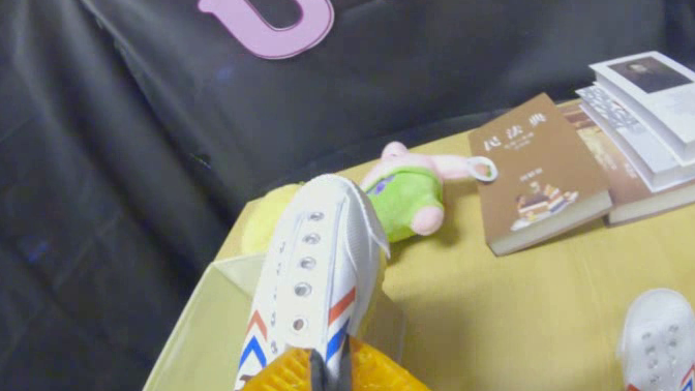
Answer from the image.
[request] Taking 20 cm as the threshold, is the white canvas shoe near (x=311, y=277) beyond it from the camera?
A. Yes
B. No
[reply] B
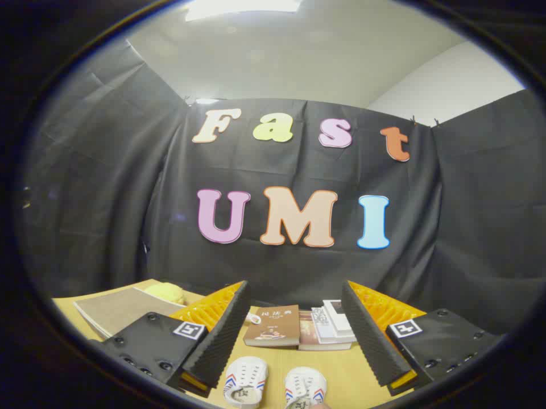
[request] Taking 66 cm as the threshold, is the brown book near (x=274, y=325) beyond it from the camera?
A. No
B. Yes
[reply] A
